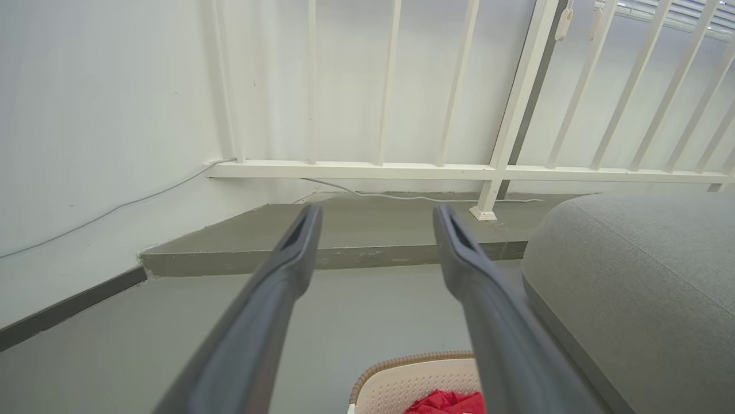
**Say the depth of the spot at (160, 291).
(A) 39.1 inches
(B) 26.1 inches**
(B) 26.1 inches

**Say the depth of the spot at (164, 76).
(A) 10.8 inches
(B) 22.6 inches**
(B) 22.6 inches

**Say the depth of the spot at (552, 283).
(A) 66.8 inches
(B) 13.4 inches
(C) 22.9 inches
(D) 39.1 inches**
(C) 22.9 inches

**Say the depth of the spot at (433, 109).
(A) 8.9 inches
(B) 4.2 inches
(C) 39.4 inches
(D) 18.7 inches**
(C) 39.4 inches

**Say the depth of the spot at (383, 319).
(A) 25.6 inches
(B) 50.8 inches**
(A) 25.6 inches

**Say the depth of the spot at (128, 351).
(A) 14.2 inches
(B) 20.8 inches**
(B) 20.8 inches

